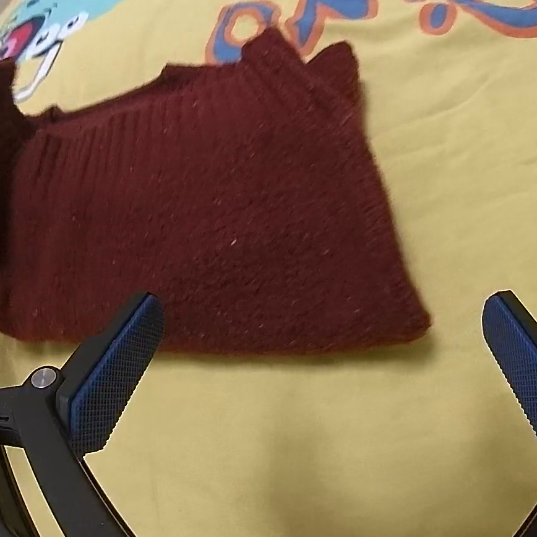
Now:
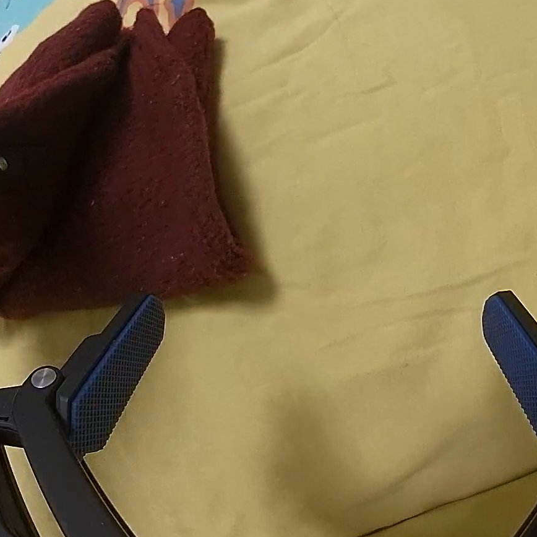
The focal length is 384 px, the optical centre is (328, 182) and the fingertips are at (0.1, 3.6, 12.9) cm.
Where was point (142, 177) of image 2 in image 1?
[301, 221]
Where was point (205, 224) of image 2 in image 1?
[398, 283]
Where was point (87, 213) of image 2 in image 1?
[226, 251]
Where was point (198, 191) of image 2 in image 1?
[390, 247]
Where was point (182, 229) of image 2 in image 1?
[357, 284]
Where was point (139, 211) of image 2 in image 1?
[296, 258]
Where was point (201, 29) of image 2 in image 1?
[352, 65]
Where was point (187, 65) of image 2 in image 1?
[350, 104]
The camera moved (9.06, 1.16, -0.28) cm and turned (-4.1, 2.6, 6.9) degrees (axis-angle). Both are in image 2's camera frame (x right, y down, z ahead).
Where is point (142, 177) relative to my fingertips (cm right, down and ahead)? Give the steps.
Same point in image 1: (301, 221)
Lens distortion: too large to triangulate
Estimated depth ~ 22.3 cm
Right of the camera ~ -11.8 cm
Down from the camera ~ -0.3 cm
From the fingertips = (right, down, depth) - fingertips = (-11.8, -0.3, 22.3) - (0.1, 3.6, 12.9) = (-11.9, -3.9, 9.4) cm
Between the fingers? no
